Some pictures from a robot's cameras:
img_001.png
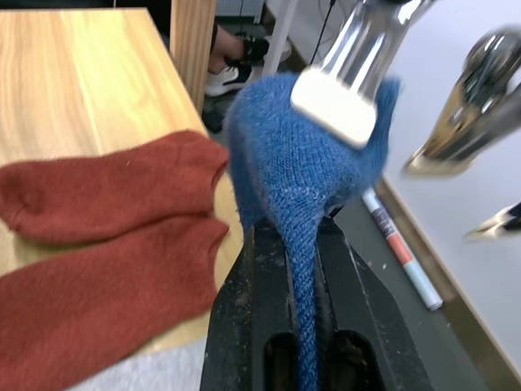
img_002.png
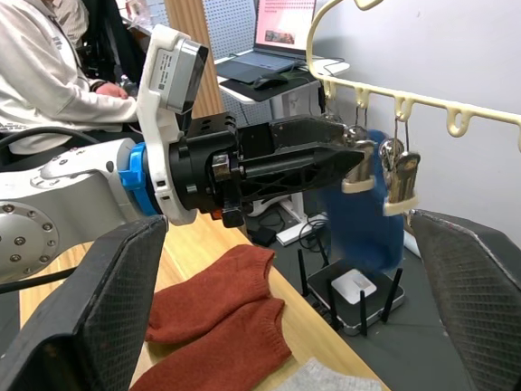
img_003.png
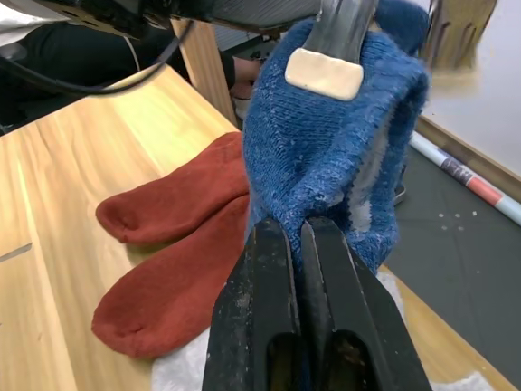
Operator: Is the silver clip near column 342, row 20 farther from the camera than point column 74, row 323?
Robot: no
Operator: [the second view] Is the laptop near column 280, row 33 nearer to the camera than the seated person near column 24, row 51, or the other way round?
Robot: the seated person
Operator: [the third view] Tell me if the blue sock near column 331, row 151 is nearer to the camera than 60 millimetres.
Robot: no
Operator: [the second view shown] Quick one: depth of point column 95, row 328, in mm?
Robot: approximately 62 millimetres
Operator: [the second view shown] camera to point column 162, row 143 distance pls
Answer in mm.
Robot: approximately 207 millimetres
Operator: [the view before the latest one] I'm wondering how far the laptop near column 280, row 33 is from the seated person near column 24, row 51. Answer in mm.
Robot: approximately 817 millimetres
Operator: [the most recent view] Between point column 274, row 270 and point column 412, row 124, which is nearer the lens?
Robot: point column 274, row 270
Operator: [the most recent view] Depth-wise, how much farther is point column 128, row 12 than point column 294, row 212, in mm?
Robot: approximately 40 millimetres
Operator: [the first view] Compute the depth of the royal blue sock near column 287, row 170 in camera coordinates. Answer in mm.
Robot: approximately 89 millimetres
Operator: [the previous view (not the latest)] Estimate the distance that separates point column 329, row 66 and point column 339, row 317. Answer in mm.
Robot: approximately 769 millimetres
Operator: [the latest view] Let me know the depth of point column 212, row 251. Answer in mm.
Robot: approximately 310 millimetres
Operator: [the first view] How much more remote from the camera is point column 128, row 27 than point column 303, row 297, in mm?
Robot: approximately 365 millimetres
